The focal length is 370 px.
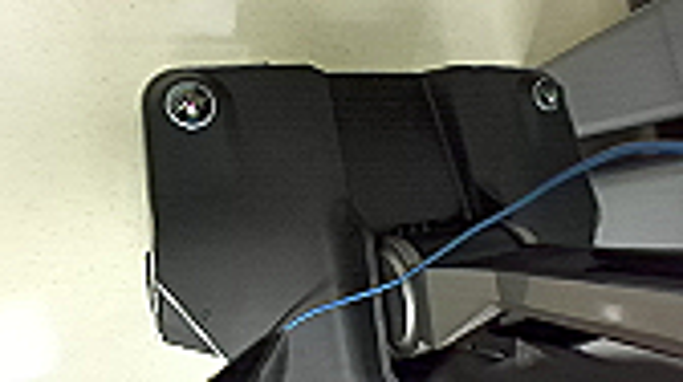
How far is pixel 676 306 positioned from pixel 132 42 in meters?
0.805

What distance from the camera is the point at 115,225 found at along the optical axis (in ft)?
2.078

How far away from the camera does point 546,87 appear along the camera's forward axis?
1.952ft

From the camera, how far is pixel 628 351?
235 mm

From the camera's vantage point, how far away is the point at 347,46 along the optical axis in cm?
82.1

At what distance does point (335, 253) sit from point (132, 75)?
0.526 meters

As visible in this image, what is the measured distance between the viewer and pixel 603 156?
21.4cm

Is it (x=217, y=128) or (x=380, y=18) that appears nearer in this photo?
(x=217, y=128)

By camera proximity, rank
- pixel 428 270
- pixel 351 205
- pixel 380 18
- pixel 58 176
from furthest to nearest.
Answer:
pixel 380 18 > pixel 58 176 > pixel 351 205 > pixel 428 270

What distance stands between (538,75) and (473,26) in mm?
413

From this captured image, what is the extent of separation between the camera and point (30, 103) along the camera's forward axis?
0.615 m

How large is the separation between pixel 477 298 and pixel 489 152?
0.299m

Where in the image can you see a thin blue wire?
(477,229)

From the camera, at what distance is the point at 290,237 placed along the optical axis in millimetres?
423

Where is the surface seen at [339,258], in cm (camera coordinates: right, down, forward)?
(-0.2, 7.7, 42.1)

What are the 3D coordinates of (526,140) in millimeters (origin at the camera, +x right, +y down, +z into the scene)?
(286, -78, 570)

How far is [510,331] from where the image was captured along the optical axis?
1.030 ft

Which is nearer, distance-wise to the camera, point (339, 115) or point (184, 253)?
point (184, 253)
